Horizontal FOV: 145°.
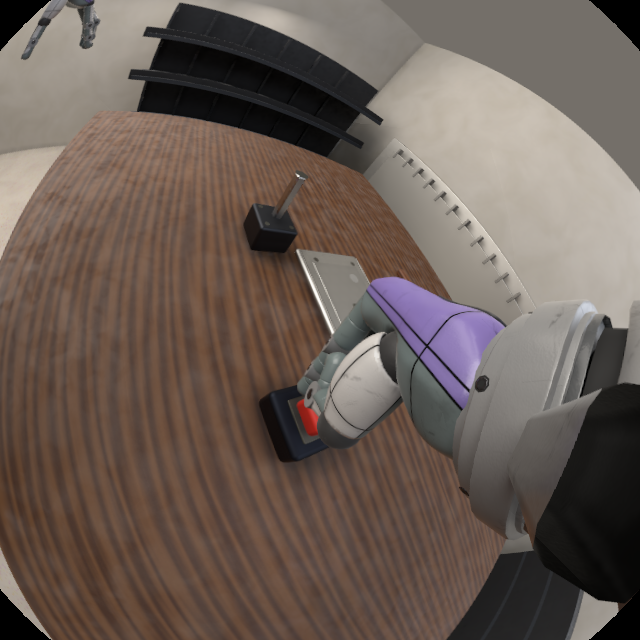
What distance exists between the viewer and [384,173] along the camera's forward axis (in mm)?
1399

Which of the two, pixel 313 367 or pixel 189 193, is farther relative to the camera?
pixel 189 193

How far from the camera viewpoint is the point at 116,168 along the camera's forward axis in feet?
1.161

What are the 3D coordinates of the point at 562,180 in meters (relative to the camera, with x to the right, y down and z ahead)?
(1.546, -0.890, 0.886)

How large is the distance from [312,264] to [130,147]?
22.81 inches

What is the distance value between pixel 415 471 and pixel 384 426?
0.379 feet

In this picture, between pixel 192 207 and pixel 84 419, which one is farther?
pixel 192 207

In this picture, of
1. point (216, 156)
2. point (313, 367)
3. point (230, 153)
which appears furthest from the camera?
point (230, 153)

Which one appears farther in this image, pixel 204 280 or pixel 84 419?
pixel 204 280

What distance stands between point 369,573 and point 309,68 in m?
2.273

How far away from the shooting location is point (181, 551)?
15.9cm

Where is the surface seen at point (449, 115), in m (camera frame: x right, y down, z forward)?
(1.063, -1.678, 1.389)

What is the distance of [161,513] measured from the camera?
175 millimetres

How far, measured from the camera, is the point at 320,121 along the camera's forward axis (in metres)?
1.318

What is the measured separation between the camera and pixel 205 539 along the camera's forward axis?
0.598 feet

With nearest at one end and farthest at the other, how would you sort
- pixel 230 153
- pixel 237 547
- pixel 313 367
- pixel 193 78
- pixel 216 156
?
1. pixel 313 367
2. pixel 237 547
3. pixel 216 156
4. pixel 230 153
5. pixel 193 78

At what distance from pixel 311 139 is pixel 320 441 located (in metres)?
2.156

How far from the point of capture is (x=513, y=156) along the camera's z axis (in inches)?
43.80

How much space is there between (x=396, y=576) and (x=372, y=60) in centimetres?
319.4

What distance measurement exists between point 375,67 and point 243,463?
9.928ft

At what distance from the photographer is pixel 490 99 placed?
108.0cm

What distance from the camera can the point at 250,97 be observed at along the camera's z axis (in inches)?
39.78

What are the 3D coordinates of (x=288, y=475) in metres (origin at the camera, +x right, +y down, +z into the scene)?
(-0.040, 0.199, 0.279)
